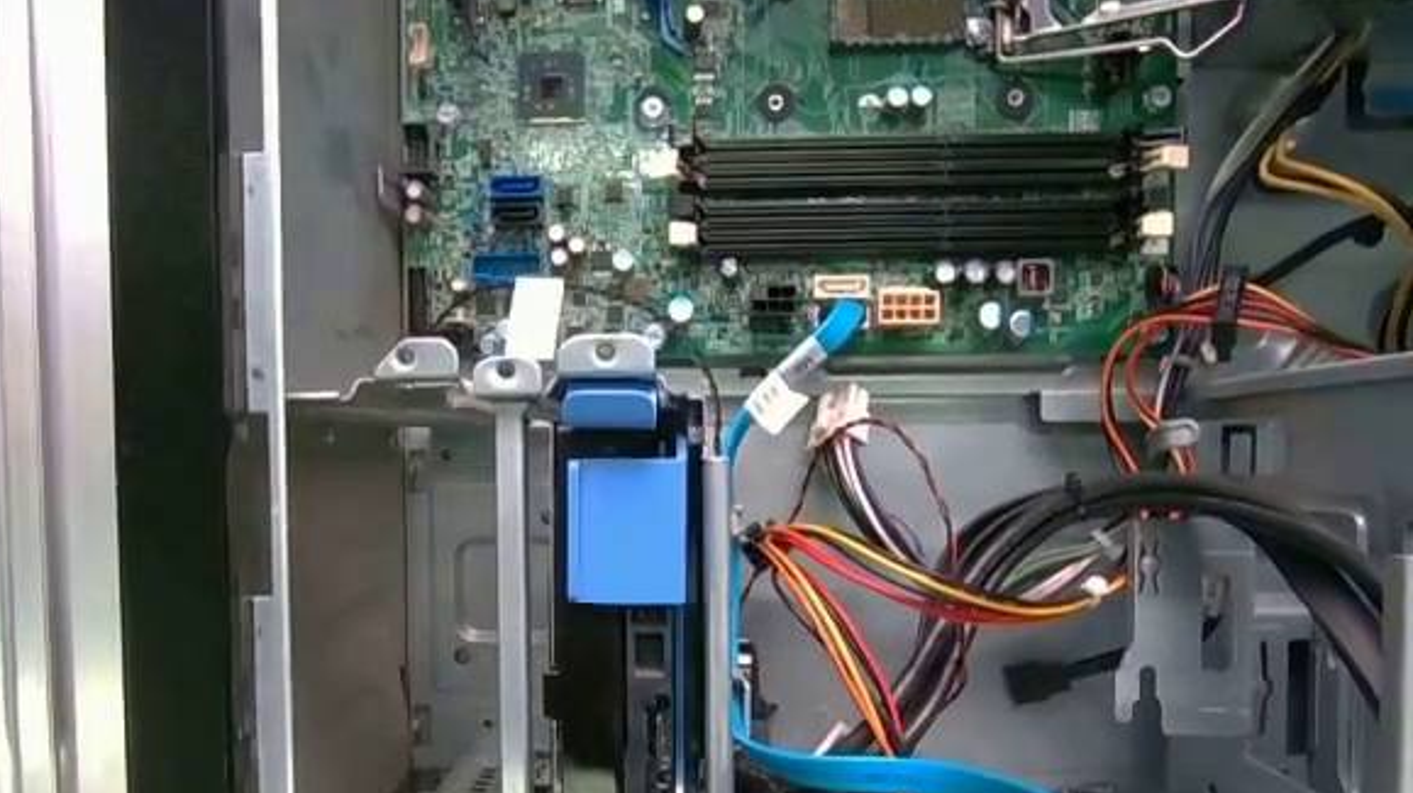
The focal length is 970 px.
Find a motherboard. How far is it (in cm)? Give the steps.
Location: (733, 118)
Edge pixels: (406, 131), (1175, 131)
Size in the image = 1175 - 406 = 769 px
True size ≈ 23.9 cm
Depth = focal length × true size / size in the image = 970 × 23.9 / 769 = 30.1 cm
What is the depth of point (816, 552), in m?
0.266
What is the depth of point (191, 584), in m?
0.163
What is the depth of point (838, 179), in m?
0.303
